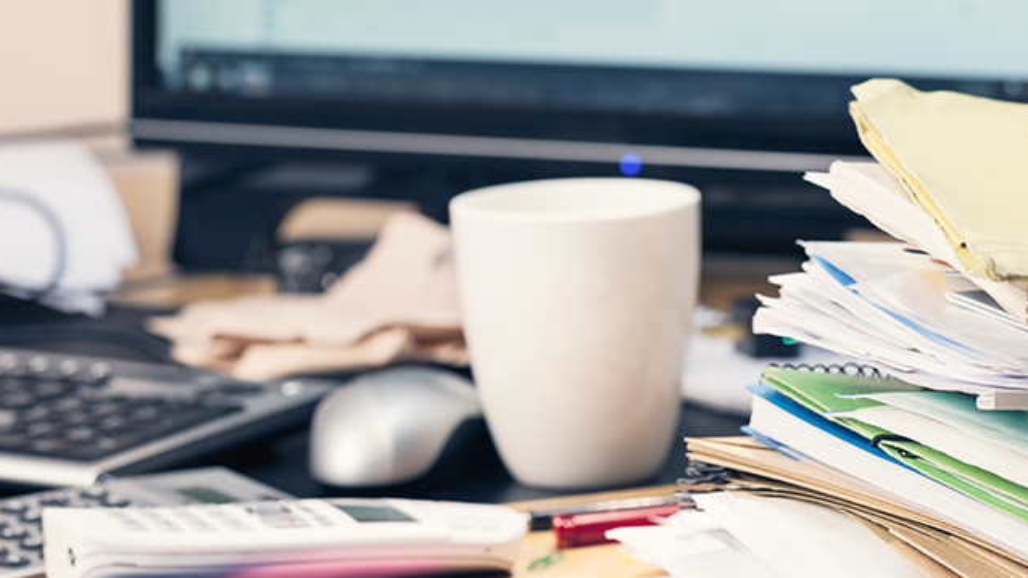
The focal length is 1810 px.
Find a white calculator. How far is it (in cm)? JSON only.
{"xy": [273, 544], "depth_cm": 56.3}
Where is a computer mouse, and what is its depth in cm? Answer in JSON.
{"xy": [392, 425], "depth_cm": 65.5}
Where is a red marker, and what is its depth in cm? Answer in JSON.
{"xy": [605, 524], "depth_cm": 61.8}
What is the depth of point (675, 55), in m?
0.857
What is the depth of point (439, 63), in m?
0.900
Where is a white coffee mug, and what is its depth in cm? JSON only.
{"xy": [577, 321], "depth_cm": 64.6}
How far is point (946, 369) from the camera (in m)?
0.468
